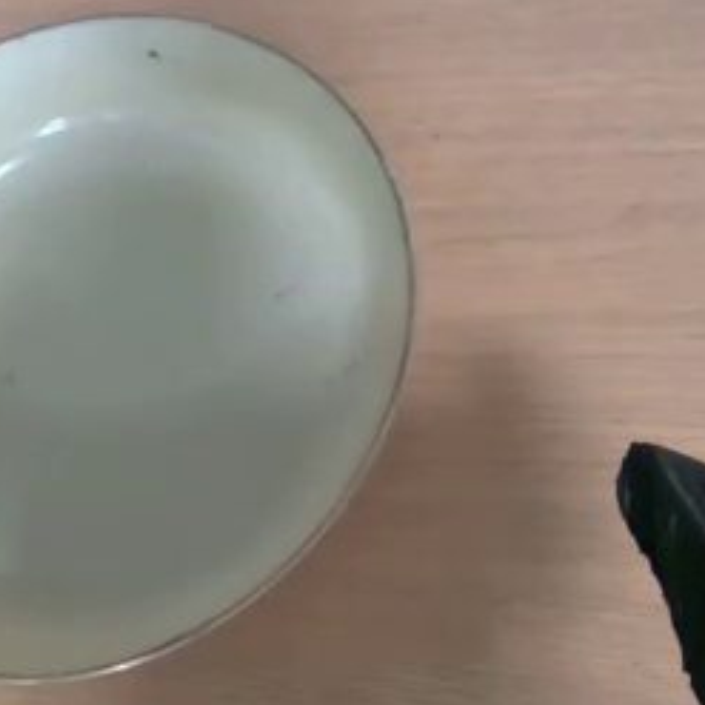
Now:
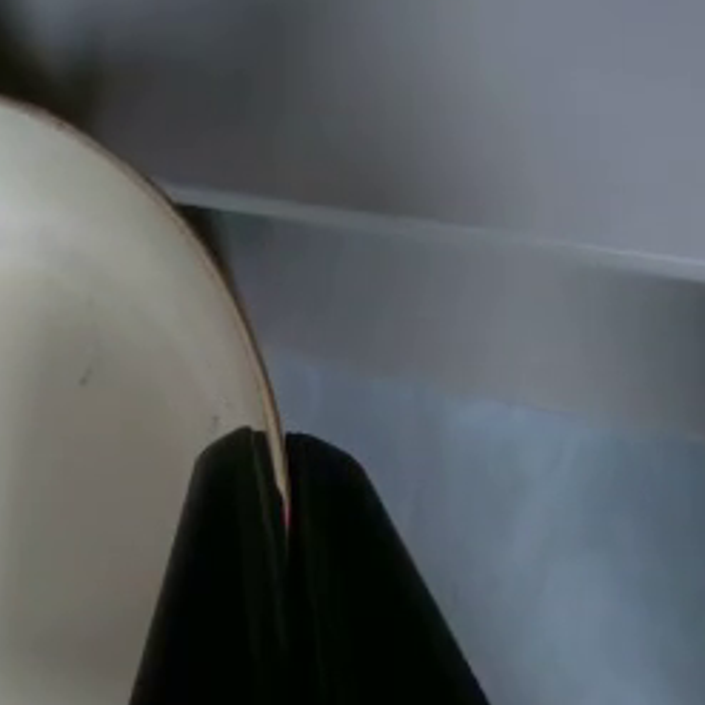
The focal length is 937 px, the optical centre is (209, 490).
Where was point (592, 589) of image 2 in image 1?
out of view
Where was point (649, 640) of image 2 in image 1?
out of view
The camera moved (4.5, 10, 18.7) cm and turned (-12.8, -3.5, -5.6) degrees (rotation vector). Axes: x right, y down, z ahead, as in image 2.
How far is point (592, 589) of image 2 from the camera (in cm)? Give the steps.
Match in image 1: out of view, so can't triangulate
Depth ≈ 66.9 cm
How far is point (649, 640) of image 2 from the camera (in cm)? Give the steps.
Match in image 1: out of view, so can't triangulate
Depth ≈ 65.7 cm
